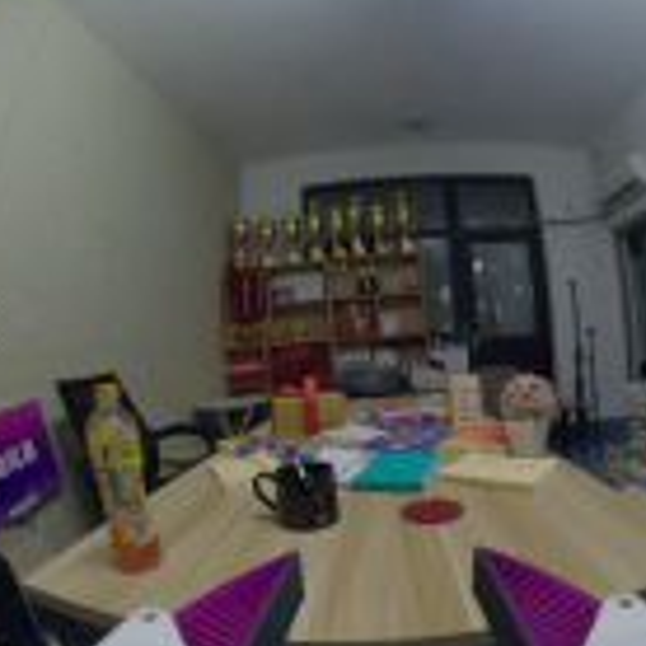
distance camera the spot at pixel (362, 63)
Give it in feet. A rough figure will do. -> 8 feet
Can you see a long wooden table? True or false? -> true
